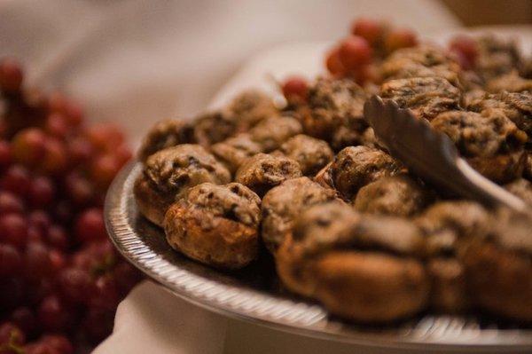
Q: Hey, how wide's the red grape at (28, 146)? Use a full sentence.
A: The true width of the red grape at (28, 146) is 21 mm.
